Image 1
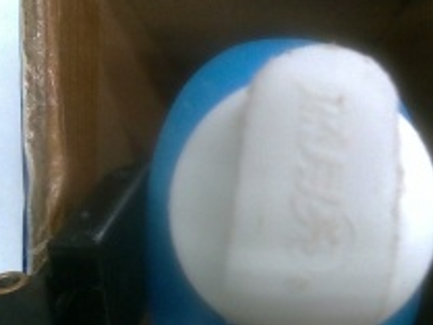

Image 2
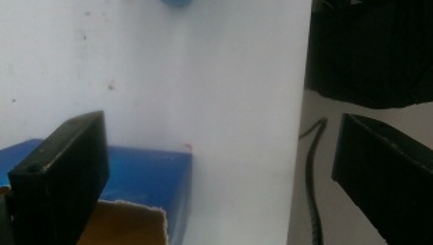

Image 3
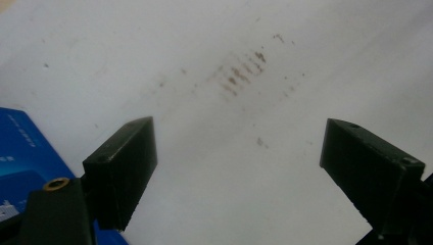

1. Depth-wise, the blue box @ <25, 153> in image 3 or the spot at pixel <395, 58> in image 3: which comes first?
the blue box @ <25, 153> in image 3
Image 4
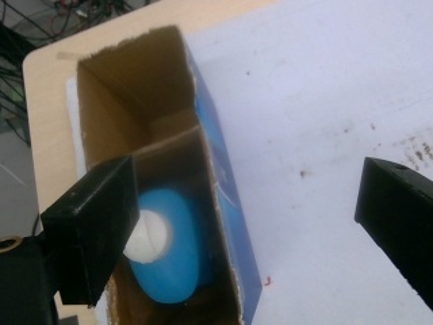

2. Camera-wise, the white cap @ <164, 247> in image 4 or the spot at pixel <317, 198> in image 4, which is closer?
the white cap @ <164, 247> in image 4
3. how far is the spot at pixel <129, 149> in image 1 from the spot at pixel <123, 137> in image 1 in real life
approx. 0.005 meters
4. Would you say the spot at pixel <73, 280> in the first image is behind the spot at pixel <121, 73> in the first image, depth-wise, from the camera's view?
nope
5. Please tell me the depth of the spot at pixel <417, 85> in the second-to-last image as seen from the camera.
approx. 0.264 meters
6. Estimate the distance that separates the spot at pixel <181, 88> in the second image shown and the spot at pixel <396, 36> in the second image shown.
approx. 0.335 meters
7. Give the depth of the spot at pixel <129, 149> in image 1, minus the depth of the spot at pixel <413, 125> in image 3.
-0.122 meters
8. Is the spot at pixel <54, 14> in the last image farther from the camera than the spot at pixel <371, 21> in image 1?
yep
